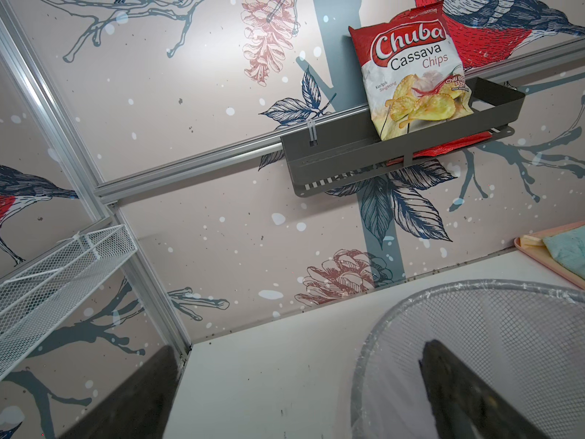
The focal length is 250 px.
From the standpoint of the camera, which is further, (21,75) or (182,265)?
(182,265)

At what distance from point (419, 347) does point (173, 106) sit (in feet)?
1.838

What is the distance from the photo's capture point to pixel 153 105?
0.498m

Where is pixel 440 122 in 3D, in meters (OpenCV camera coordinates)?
(0.234, -0.143, 0.383)

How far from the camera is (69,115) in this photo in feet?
1.596

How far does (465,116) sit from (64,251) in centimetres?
67.6

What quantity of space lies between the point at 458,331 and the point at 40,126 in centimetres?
72.0

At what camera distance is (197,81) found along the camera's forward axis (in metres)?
0.493

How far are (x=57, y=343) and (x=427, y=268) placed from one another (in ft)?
2.640

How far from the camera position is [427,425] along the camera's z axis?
9.94 inches

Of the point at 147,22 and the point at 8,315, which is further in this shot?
the point at 147,22

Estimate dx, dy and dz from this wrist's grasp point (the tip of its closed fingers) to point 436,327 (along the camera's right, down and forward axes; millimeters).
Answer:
(142, 52, 149)

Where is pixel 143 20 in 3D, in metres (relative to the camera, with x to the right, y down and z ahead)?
(-0.276, -0.345, 0.451)

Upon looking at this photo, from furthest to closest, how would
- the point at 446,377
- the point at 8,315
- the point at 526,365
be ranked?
the point at 8,315, the point at 526,365, the point at 446,377

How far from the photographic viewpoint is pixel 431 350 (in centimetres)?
8.7

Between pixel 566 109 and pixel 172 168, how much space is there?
0.892 m

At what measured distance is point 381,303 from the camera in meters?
0.604

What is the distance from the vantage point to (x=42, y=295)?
0.342 meters

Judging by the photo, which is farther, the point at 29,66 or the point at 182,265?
the point at 182,265

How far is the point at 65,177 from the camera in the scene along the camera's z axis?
486 millimetres

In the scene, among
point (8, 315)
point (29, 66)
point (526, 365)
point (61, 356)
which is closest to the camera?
point (526, 365)

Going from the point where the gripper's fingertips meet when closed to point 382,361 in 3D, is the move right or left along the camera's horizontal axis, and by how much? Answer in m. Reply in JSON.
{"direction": "right", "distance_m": 0.078}

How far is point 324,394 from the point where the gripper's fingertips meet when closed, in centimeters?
44.3

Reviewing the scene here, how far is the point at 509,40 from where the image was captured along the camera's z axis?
0.505m

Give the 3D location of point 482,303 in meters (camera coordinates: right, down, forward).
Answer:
(0.182, 0.076, 0.236)

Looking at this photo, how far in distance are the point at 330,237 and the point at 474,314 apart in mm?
407

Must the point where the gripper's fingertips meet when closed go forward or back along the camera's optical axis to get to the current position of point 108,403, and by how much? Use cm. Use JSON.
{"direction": "back", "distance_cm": 2.6}
